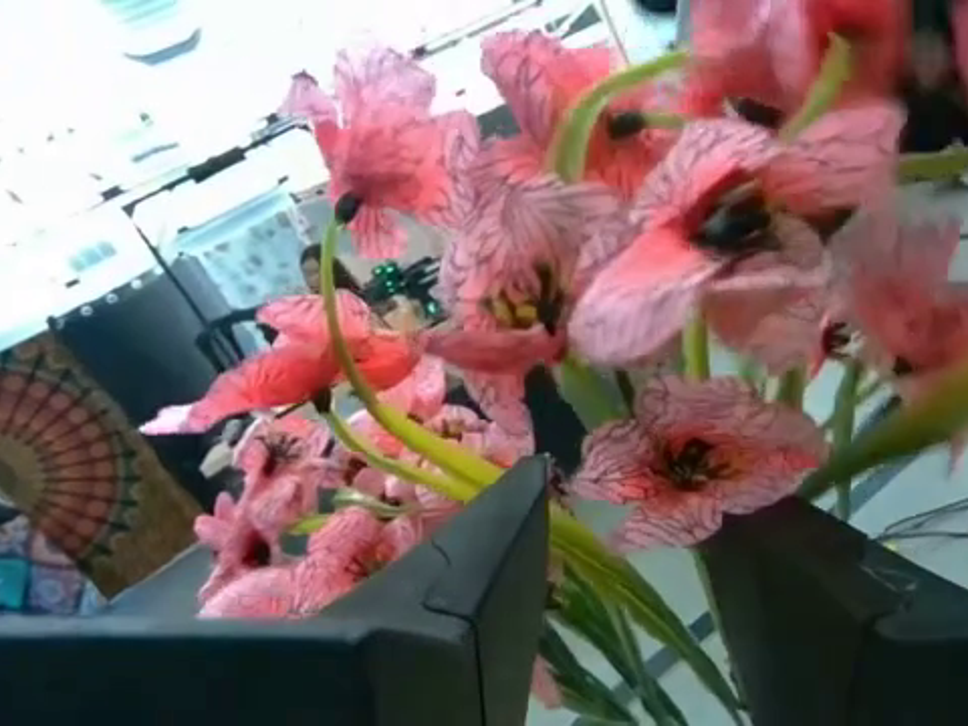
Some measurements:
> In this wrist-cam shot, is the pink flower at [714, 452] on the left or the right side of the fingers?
Right.
